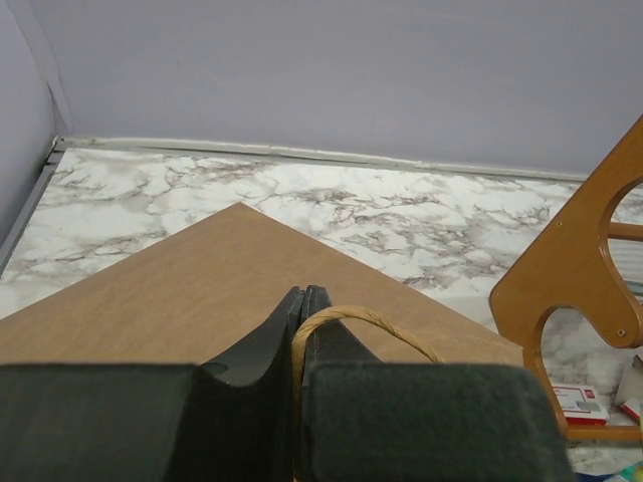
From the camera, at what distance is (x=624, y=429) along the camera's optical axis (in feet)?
1.354

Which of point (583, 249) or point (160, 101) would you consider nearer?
point (583, 249)

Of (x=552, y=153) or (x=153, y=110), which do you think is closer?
(x=153, y=110)

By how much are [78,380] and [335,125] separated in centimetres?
65.8

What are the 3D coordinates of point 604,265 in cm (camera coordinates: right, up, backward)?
(25.2, -1.7, -35.1)

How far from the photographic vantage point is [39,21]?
1.624 ft

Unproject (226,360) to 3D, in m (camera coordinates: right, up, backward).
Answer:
(-0.020, -0.023, -0.079)

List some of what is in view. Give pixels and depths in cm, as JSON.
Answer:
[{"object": "small red-and-white packet", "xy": [578, 402], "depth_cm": 42.3}]

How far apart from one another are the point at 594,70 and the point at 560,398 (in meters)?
0.522

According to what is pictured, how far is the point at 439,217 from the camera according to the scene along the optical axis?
0.622 metres

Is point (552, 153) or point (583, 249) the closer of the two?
point (583, 249)

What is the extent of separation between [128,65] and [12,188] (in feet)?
0.731

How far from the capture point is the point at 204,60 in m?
0.553

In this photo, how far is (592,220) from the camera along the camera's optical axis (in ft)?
1.212

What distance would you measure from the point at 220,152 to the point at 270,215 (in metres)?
0.162

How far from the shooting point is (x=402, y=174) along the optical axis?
0.680 m

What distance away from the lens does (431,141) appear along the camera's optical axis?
2.297 feet

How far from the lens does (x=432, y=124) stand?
26.47 inches
